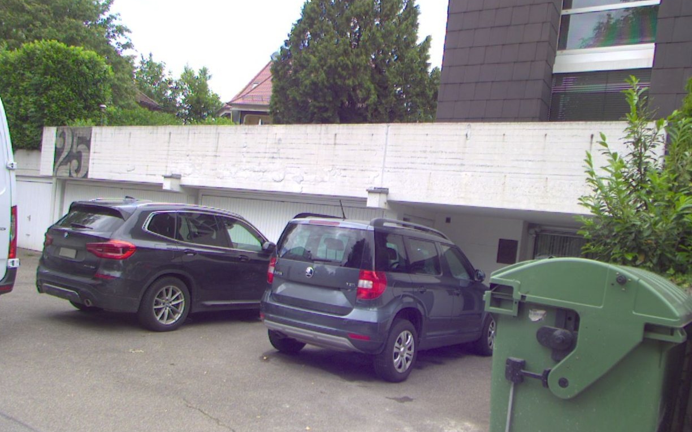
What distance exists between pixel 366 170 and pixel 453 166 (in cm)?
167

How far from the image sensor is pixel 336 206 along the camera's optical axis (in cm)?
1126

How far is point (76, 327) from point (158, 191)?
24.9ft

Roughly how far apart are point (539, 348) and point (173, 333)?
535 centimetres

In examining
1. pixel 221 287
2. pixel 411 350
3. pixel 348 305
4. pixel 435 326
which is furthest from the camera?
pixel 221 287

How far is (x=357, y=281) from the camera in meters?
5.61

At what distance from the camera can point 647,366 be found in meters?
2.80

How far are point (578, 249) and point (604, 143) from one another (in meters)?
6.60

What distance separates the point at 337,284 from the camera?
5691 mm

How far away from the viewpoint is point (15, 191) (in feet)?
20.3

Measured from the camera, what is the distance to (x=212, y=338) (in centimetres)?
716

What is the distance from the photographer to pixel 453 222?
11.6m

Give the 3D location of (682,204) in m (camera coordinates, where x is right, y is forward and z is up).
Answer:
(2.64, 4.34, 0.08)

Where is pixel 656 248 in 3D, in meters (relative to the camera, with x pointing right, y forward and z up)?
(2.37, 4.19, -0.24)

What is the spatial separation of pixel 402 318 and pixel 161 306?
125 inches

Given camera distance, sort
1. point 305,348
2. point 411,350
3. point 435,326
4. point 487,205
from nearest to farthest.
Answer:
point 411,350
point 435,326
point 305,348
point 487,205

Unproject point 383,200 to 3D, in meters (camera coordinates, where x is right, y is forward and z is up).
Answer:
(0.65, 9.83, 0.26)

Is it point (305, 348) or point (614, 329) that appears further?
point (305, 348)

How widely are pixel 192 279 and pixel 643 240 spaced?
551cm

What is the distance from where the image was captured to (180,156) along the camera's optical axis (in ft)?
42.5

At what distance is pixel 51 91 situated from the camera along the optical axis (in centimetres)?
1597

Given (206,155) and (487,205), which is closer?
(487,205)

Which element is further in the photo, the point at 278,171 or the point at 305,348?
the point at 278,171
